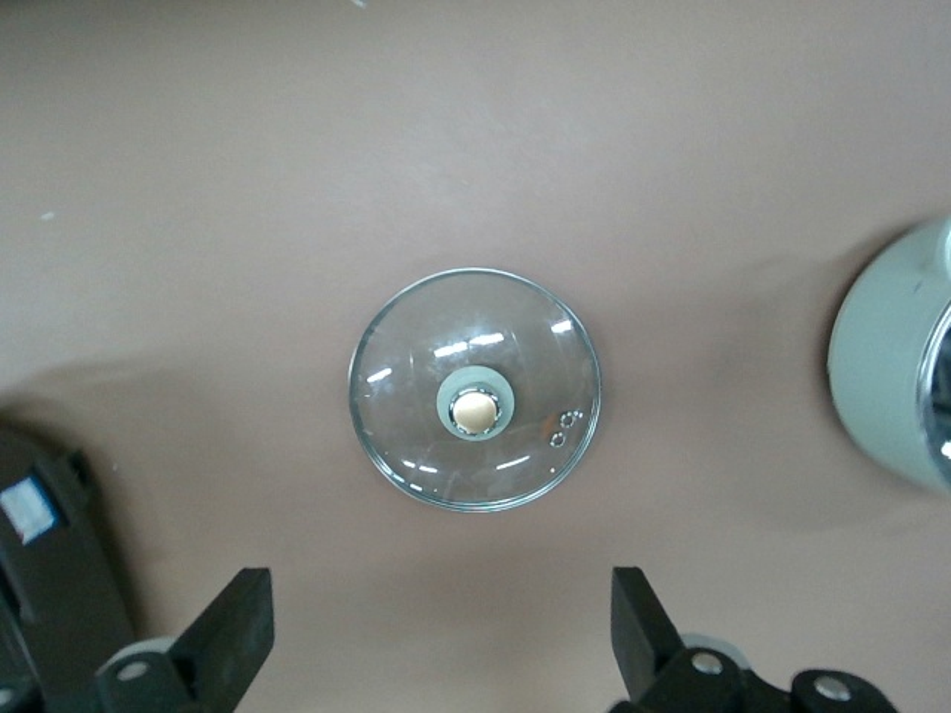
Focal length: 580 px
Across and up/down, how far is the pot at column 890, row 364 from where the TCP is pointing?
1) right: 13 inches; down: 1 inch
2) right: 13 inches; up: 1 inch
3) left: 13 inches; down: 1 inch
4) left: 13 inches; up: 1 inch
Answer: 2
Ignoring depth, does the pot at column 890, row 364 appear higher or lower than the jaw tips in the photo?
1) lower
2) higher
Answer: 2
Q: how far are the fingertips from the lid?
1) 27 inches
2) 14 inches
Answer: 2
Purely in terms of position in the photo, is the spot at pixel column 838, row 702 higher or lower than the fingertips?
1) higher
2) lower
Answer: 2
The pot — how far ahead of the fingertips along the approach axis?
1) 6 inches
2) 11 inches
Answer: 2
